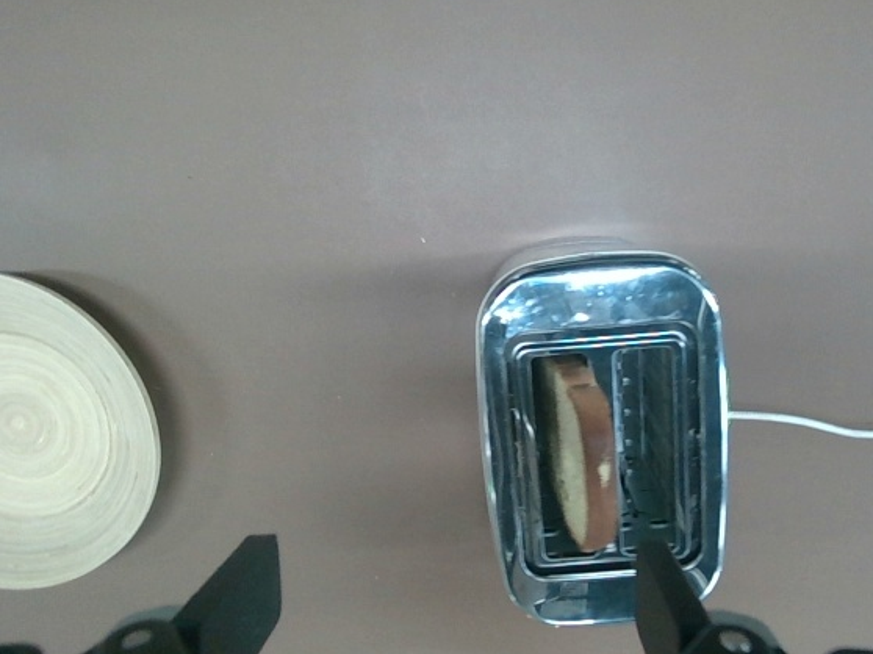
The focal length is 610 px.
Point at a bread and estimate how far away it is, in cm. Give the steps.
Pixel: (574, 404)
Edge pixels: (570, 356), (592, 552)
Size in pixels = √((592 - 570)² + (552 - 356)²) = 197 px
Actual size ≈ 11.7 cm
Distance from the camera = focal length · actual size / size in pixels = 610 · 11.7 / 197 = 36.2 cm
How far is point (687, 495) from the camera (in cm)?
39.5
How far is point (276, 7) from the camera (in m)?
0.514
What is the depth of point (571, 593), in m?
0.404
